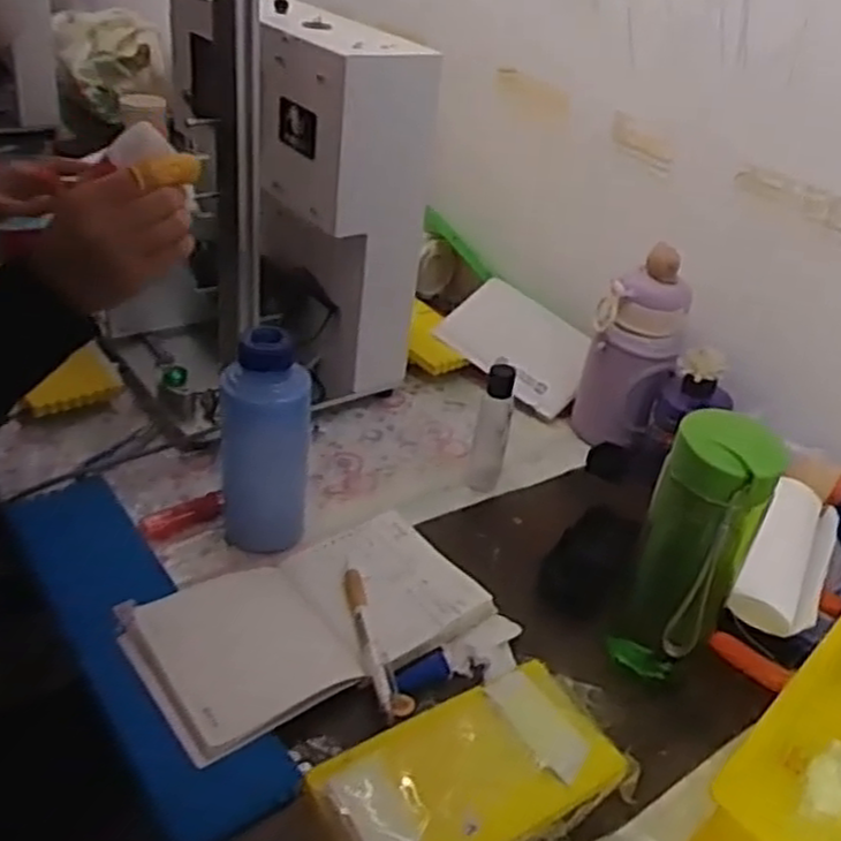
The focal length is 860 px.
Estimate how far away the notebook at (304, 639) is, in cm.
63.2
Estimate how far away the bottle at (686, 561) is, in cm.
58.0
